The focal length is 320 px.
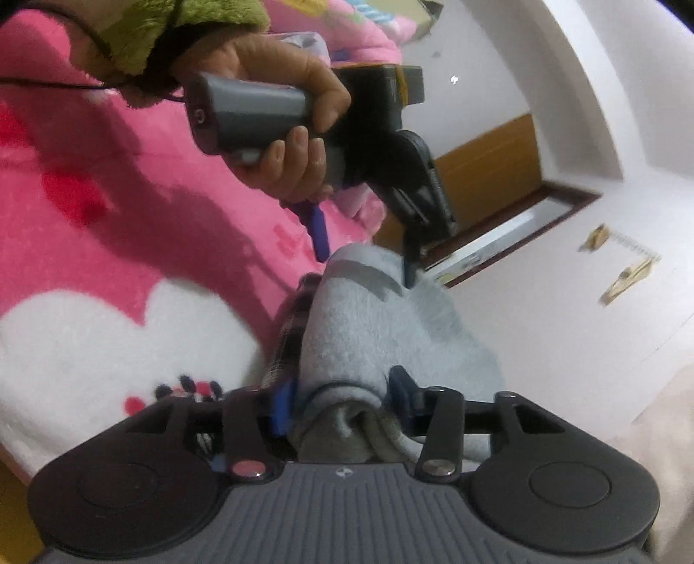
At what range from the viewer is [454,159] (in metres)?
2.21

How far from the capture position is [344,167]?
0.22m

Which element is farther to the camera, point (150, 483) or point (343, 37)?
point (343, 37)

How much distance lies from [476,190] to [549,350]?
172.1 cm

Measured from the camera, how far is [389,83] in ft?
0.58

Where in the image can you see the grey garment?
(369, 329)

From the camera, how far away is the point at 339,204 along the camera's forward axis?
3.003ft

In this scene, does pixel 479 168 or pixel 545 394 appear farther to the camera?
pixel 479 168

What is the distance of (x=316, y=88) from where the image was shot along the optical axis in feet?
0.57

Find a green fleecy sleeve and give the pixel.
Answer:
(209,11)

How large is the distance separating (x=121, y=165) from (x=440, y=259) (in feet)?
9.81

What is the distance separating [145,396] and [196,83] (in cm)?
15.6

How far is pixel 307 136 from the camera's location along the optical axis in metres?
0.18

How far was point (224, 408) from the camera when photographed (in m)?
0.08

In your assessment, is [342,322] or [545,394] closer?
[342,322]

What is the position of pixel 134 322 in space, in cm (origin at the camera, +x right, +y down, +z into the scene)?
(-11.1, 1.4, 14.4)

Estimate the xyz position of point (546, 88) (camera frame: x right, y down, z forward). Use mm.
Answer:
(1814, -1861, 2029)

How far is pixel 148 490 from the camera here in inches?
1.63

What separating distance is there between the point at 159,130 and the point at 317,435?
0.32 m
